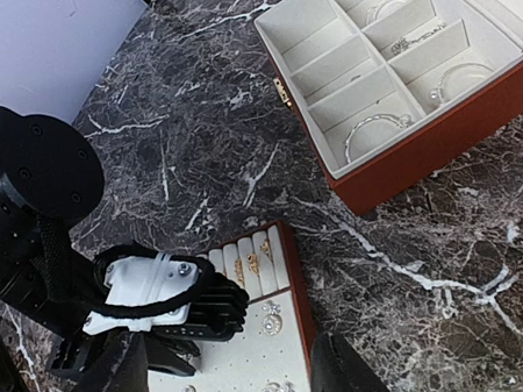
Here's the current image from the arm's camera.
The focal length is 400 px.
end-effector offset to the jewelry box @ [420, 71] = right 16.7 cm, up 1.2 cm, forward 25.3 cm
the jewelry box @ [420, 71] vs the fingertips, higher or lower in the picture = higher
